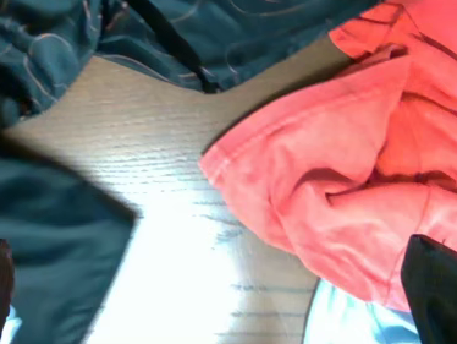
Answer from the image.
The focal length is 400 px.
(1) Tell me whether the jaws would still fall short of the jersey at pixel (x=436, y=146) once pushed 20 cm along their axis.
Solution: no
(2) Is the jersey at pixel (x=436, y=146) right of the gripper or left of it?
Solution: The answer is right.
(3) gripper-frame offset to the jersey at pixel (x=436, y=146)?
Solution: It's 15.2 cm right, 4.9 cm down and 15.9 cm forward in the gripper's frame.
